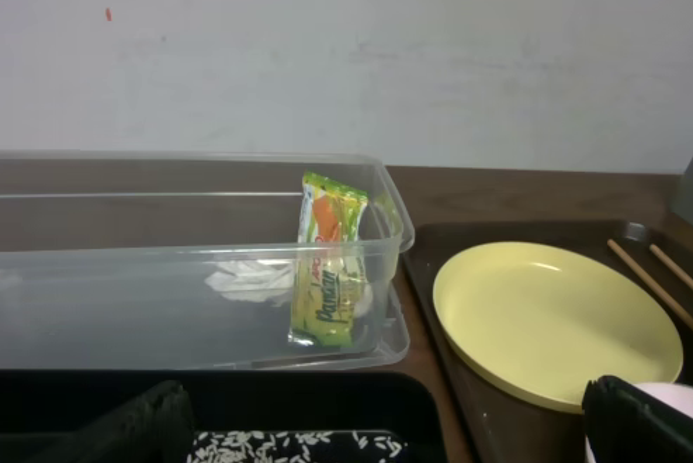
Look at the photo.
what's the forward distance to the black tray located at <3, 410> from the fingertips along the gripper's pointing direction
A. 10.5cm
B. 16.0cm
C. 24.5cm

A.

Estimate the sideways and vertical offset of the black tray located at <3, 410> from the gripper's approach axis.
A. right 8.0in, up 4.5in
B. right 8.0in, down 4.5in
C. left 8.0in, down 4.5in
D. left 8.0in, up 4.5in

C.

